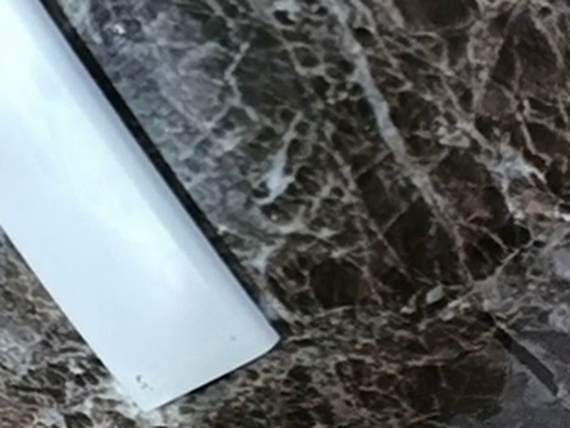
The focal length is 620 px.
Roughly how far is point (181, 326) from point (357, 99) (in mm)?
45

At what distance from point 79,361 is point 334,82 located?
0.066m

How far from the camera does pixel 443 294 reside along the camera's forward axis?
0.093 meters

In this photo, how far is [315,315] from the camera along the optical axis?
97 mm

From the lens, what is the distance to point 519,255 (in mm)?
90

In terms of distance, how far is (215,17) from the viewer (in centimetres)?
8.4

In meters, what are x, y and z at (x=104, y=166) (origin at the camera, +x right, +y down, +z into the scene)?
(-0.027, -0.007, 0.090)

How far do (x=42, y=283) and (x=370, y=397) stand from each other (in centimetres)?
5.7

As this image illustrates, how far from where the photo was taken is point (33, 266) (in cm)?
9.7

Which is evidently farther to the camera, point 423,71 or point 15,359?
point 15,359

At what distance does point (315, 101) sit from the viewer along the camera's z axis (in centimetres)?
8.6

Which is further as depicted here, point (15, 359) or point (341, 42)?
point (15, 359)

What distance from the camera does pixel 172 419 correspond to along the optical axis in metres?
0.107

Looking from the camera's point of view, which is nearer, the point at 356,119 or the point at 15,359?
the point at 356,119

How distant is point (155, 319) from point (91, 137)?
3.0 cm

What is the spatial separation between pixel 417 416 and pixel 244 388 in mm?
29

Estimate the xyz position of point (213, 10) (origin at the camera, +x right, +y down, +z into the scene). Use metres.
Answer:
(-0.010, -0.029, 0.084)

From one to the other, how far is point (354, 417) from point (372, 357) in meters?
0.012

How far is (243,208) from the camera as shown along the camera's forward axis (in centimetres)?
9.3

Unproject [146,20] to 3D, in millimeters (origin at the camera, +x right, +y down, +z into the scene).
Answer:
(-20, -28, 86)

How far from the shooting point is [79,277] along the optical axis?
9.7cm
